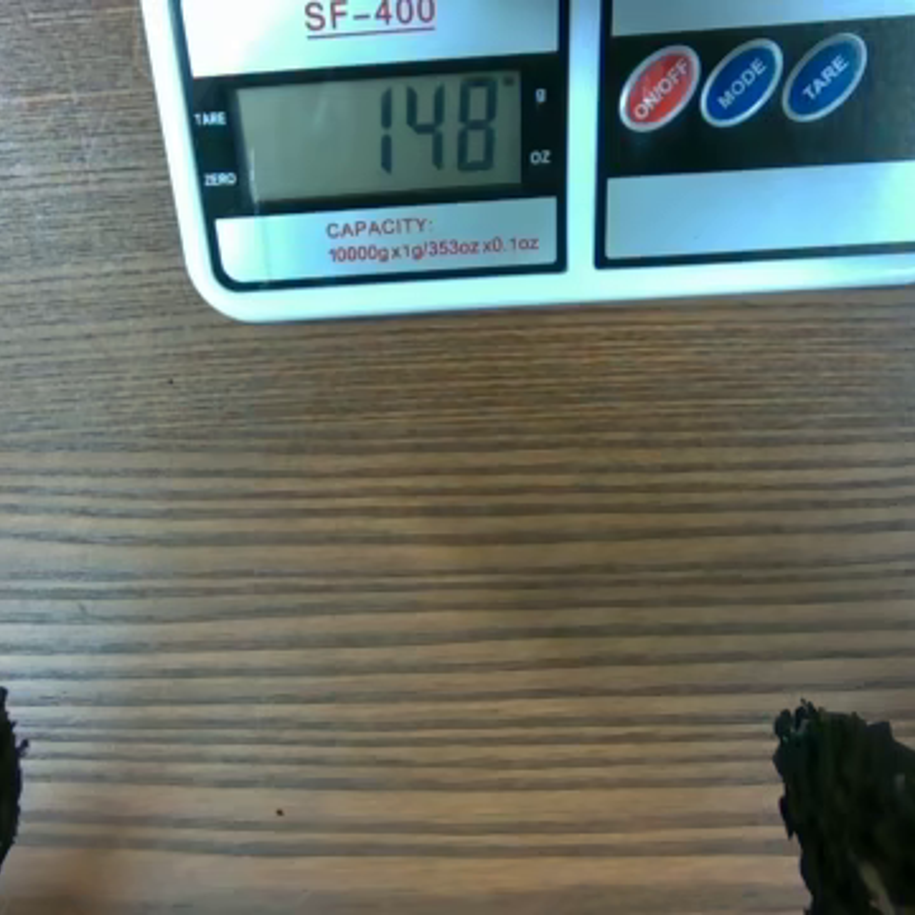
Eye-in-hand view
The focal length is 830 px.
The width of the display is 2 centimetres.
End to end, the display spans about 5 centimetres.
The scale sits 15 centimetres from the camera.
